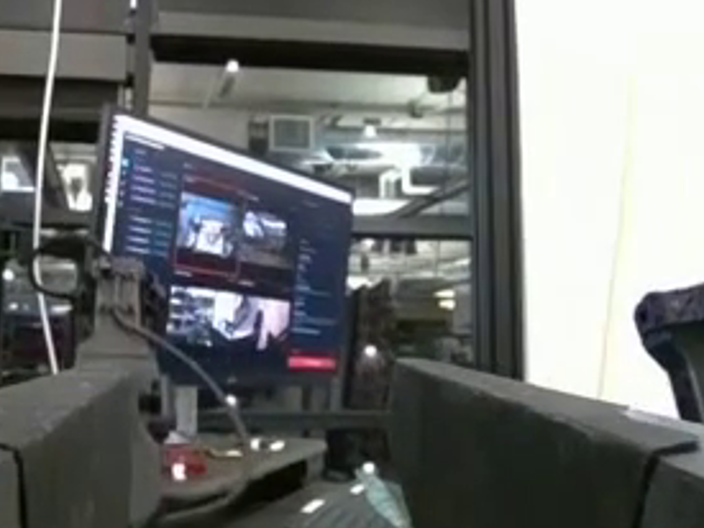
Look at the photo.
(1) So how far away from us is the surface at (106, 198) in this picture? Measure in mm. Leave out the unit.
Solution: 1047
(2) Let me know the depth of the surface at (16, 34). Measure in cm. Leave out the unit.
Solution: 294.1
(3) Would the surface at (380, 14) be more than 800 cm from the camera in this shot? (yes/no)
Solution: No.
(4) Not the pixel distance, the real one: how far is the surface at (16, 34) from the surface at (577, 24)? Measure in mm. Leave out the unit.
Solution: 2077
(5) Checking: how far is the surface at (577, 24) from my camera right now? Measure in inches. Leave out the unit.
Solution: 126.7
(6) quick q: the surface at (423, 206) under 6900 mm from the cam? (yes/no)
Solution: Yes.
